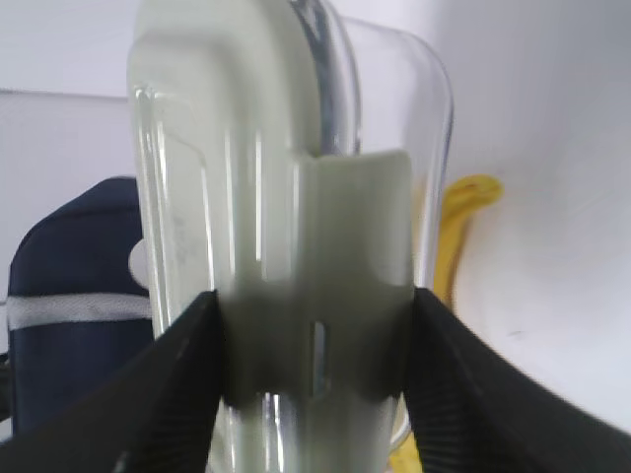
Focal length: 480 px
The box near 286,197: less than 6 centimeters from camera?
No.

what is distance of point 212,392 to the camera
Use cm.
9.9 centimeters or so.

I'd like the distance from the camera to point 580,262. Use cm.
I'd estimate 17.3 centimeters.

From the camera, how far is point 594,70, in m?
0.161 meters or so.

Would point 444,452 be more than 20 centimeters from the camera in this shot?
No.

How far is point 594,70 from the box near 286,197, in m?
About 0.129 meters apart.

